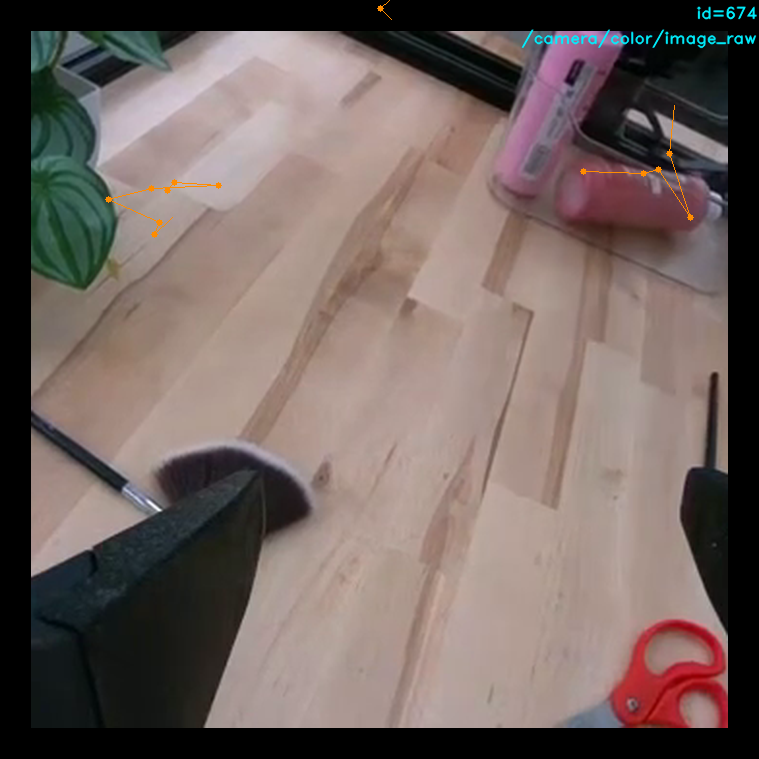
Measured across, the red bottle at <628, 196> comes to 2.0 inches.
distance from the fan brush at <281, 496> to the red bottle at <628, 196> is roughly 15.6 inches
